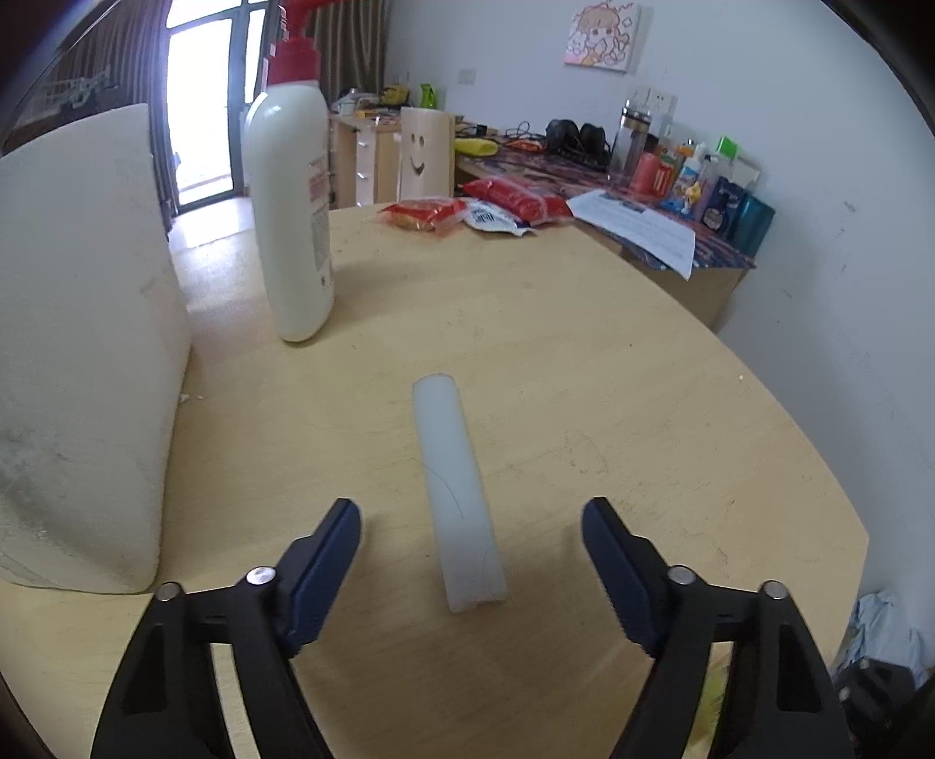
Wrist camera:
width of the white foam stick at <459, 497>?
Approx. 0.023 meters

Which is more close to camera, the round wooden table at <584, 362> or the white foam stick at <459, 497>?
The white foam stick

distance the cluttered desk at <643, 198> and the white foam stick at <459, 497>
Approx. 0.839 meters

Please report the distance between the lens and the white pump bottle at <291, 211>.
Approx. 0.139 meters

